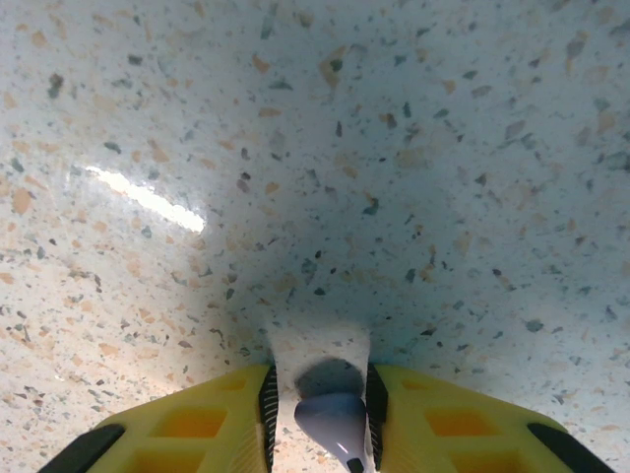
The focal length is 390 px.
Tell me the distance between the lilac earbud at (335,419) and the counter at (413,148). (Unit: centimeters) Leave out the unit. 6.0
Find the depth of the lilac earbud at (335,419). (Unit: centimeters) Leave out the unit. 8.5
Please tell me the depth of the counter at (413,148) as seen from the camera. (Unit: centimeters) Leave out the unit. 6.7
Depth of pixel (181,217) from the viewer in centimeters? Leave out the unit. 7.4
